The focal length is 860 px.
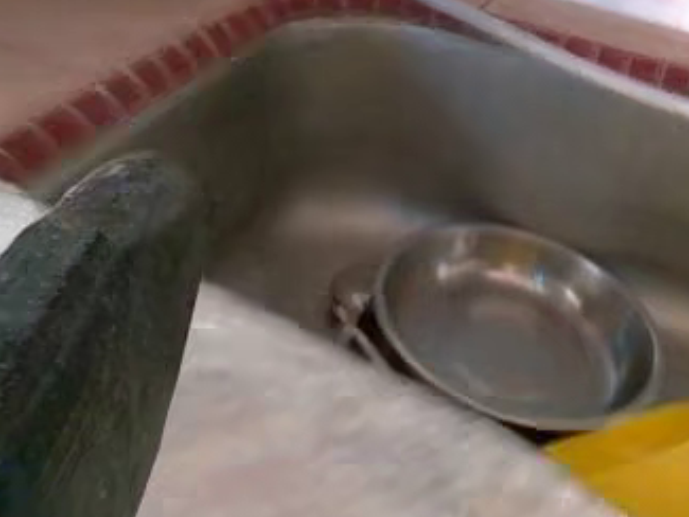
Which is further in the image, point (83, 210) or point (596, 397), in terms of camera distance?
point (596, 397)

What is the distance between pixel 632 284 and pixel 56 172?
13.92 inches

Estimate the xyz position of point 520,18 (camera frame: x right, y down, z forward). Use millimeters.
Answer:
(106, -145, 494)

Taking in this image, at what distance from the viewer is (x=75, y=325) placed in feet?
0.222

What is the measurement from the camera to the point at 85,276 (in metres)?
0.071

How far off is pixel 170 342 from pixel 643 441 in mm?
347

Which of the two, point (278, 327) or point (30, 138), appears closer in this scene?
point (278, 327)

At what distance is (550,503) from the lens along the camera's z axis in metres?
0.173

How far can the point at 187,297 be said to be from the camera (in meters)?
0.094

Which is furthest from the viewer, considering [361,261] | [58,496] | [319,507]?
[361,261]

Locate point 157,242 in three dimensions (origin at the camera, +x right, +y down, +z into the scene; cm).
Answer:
(-1.8, -0.2, 8.1)

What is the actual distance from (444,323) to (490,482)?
325mm

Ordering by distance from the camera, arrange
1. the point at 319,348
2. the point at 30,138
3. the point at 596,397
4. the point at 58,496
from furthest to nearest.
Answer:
the point at 596,397 > the point at 30,138 > the point at 319,348 > the point at 58,496

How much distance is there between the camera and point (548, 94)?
48.5 cm

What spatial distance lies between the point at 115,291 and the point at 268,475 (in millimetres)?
107

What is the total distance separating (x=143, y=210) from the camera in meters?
0.082

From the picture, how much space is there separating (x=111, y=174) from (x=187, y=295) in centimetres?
1.5

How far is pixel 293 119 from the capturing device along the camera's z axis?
0.507 m

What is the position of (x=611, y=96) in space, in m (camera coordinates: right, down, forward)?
(0.153, -0.093, 0.470)

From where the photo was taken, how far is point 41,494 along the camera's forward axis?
6.4cm

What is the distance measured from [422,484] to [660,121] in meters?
0.355

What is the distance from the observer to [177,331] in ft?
0.301

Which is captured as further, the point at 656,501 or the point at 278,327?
the point at 656,501
